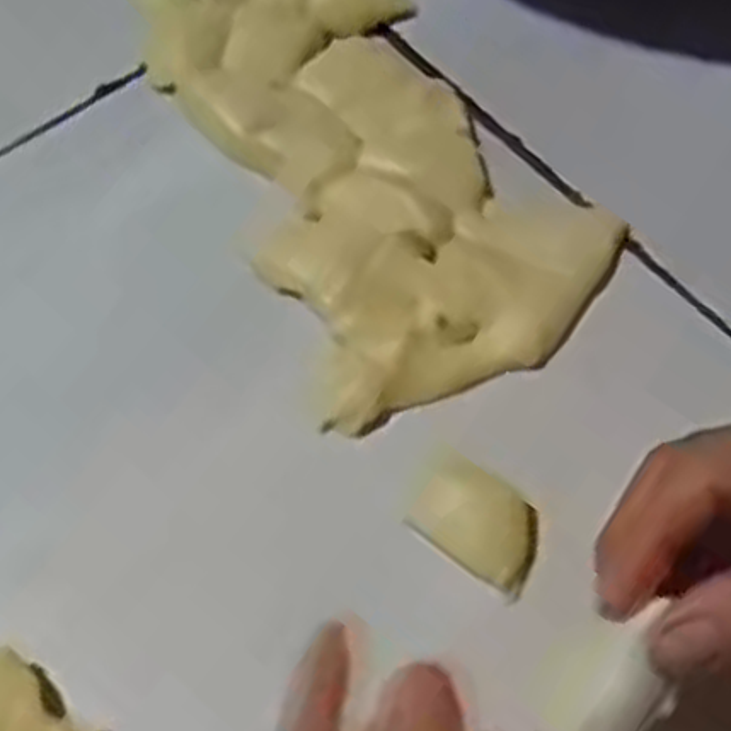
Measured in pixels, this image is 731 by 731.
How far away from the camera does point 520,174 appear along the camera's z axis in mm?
496

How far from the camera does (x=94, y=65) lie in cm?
73.2

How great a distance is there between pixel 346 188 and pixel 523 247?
0.245 feet

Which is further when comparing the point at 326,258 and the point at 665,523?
the point at 326,258

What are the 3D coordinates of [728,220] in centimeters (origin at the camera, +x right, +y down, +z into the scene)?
(18.0, -7.2, 58.3)

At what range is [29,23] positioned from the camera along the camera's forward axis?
0.727m

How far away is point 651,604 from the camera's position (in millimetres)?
315

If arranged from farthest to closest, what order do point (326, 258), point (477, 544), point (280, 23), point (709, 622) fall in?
point (280, 23) → point (326, 258) → point (477, 544) → point (709, 622)

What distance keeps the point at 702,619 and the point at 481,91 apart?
13.69 inches

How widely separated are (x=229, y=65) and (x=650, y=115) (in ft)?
0.664

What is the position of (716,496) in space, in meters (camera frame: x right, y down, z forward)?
(0.090, 0.033, 0.306)

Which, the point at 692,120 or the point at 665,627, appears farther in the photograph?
the point at 692,120

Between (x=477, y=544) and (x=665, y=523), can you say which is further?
(x=477, y=544)

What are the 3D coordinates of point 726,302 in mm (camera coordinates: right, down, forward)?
(188, -33, 616)

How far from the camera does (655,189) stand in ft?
1.933

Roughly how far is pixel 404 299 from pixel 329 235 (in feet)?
0.134

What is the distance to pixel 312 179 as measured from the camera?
475 millimetres

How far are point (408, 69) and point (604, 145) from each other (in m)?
0.123

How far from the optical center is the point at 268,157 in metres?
0.488

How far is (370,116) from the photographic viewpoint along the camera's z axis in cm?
49.7

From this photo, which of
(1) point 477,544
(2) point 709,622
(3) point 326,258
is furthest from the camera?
(3) point 326,258

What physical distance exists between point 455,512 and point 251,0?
10.26 inches

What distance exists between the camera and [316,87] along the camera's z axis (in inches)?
20.06
